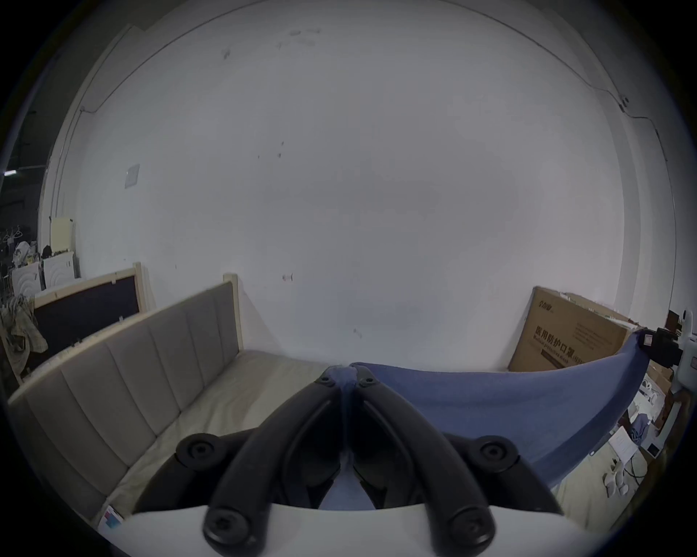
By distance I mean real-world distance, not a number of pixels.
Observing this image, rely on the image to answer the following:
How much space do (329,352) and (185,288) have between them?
0.886 metres

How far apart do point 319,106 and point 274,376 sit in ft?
3.968

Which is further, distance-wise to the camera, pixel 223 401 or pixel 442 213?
pixel 442 213

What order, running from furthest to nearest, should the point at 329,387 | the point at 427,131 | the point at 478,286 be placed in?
the point at 478,286 → the point at 427,131 → the point at 329,387

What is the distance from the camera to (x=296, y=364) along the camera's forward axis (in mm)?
891

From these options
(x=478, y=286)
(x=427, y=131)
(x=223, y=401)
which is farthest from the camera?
(x=478, y=286)

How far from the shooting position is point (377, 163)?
0.754 metres

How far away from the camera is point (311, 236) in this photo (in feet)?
2.750

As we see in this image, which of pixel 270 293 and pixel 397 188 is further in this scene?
pixel 270 293

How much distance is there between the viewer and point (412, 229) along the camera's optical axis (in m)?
0.803

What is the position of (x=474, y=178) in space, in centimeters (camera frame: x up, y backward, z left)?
(44.3, -73.0, -55.1)

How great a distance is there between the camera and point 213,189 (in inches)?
32.05

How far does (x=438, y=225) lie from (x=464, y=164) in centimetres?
31.3

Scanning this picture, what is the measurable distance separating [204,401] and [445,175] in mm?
1305

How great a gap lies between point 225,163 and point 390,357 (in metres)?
1.243

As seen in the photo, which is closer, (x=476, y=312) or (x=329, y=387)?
(x=329, y=387)

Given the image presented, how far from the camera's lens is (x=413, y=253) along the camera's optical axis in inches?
32.45

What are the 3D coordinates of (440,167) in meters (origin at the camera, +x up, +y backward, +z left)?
(0.475, -0.735, -0.387)

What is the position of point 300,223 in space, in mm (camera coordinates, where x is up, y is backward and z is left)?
(235, -830, 205)

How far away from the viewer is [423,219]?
0.791 meters

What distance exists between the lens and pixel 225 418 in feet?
1.651

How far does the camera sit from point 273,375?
784mm

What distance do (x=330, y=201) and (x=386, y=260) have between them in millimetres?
337
